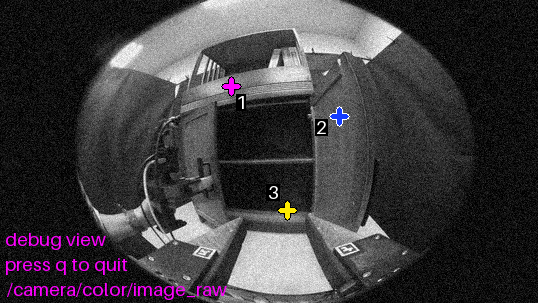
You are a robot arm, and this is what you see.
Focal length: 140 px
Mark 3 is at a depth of 59.6 cm.
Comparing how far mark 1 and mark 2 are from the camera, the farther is mark 1.
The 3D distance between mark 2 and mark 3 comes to 54.6 cm.
